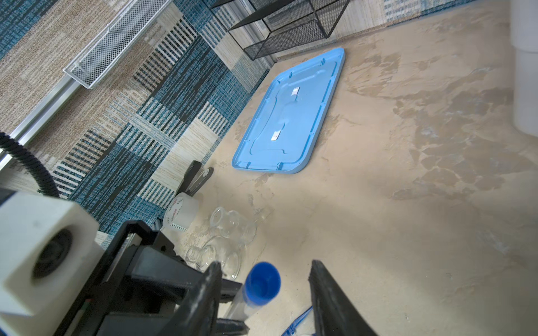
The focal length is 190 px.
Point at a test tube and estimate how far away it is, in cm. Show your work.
Location: (260, 288)
Opposite edges: (241, 287), (267, 302)
Span in pixels = √((267 − 241)² + (302 − 287)²) = 30 px
Real span ≈ 1.5 cm
Depth = focal length × real span ÷ span in pixels = 190 × 1.5 ÷ 30 = 9.5 cm
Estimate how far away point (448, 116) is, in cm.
24.6
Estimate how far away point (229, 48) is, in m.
0.698
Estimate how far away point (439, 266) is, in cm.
18.3
